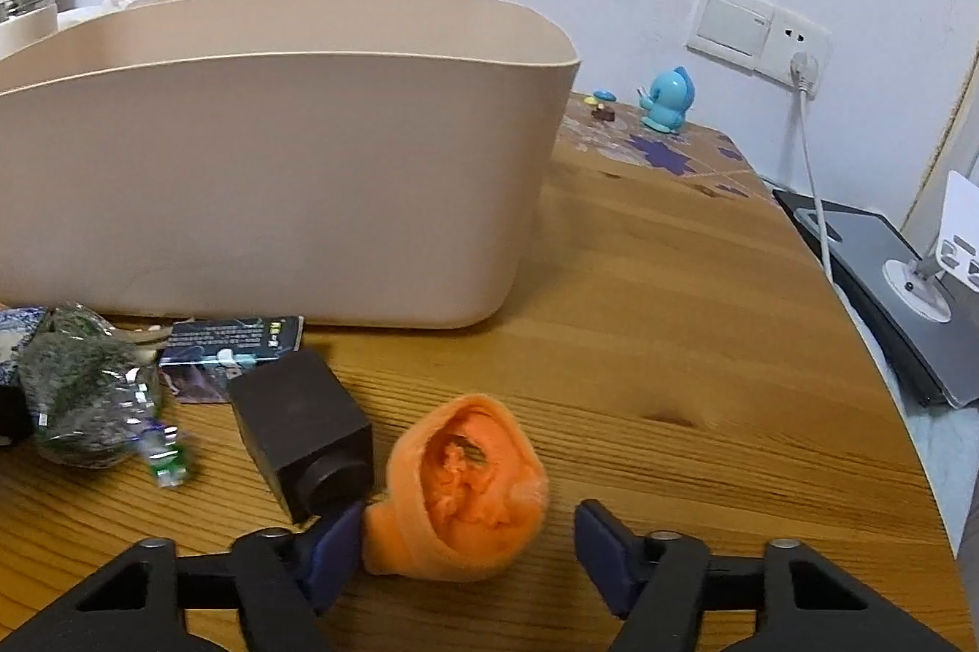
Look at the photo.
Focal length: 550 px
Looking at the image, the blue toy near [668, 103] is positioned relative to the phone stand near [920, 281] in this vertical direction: up.
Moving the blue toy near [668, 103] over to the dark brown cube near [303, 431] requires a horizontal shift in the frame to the left.
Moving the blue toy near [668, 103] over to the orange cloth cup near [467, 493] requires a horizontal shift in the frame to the left.
